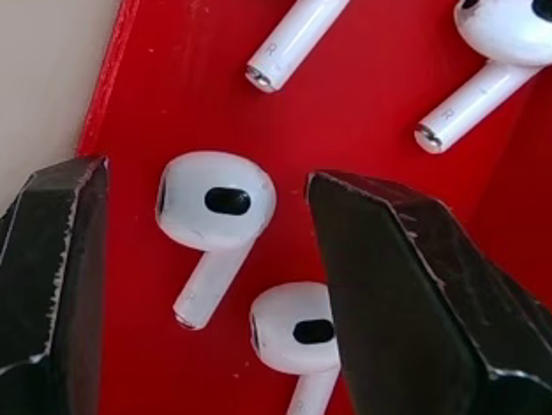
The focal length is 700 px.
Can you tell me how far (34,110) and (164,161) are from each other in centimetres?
2.2

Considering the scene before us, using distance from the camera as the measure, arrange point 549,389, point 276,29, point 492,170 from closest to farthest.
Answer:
point 549,389
point 276,29
point 492,170

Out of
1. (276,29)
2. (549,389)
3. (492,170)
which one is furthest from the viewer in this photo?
(492,170)

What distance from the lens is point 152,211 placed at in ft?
0.366

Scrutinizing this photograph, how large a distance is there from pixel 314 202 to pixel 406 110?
2.2cm

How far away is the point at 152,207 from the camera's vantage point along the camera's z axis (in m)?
0.111

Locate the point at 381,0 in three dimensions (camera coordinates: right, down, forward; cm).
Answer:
(1.6, -3.2, 11.0)

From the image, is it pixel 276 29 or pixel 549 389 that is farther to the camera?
pixel 276 29

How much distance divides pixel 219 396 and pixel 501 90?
7.0cm

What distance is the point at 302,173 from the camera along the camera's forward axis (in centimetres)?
11.7

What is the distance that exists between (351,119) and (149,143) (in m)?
0.033

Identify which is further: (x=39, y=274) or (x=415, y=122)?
(x=415, y=122)

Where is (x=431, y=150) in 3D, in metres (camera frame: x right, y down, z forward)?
(0.025, -0.009, 0.118)

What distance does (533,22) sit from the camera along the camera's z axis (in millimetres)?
106

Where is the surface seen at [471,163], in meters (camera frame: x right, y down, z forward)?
(0.033, -0.008, 0.126)

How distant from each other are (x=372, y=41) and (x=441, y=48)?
0.040 feet

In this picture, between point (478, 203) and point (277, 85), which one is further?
point (478, 203)

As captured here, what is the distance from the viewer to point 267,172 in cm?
11.5

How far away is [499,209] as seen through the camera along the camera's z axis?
0.125 m

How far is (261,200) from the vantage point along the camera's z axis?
0.103m

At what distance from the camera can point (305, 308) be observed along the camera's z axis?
116 millimetres

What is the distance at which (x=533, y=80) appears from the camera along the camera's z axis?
0.123 m
